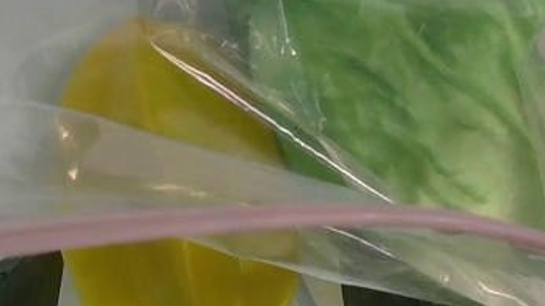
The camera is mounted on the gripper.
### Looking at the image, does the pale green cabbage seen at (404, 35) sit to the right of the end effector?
Yes.

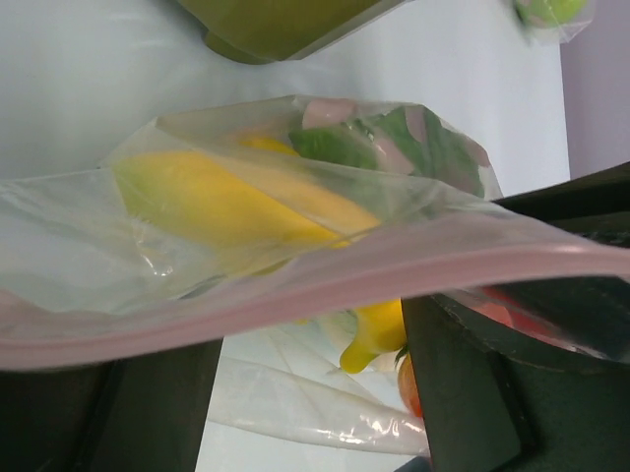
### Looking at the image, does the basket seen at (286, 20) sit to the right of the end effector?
No.

